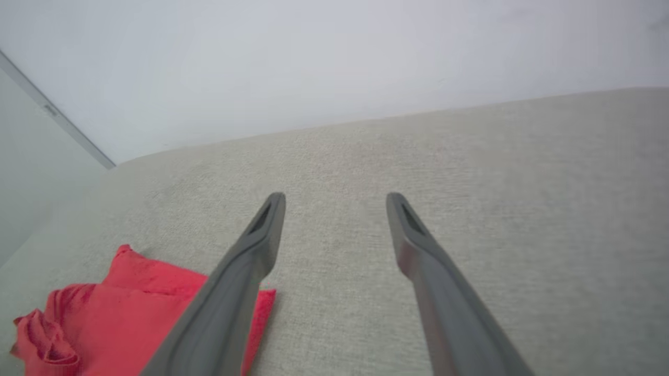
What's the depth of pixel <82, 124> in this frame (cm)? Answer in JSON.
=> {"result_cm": 83.1}
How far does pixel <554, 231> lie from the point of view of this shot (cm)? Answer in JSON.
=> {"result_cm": 18.2}
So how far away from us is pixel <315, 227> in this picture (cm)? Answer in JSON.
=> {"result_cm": 24.5}
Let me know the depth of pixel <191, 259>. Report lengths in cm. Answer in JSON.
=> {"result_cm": 26.5}
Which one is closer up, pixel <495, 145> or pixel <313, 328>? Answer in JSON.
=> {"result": "pixel <313, 328>"}
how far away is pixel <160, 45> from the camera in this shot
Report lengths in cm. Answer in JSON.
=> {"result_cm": 56.0}
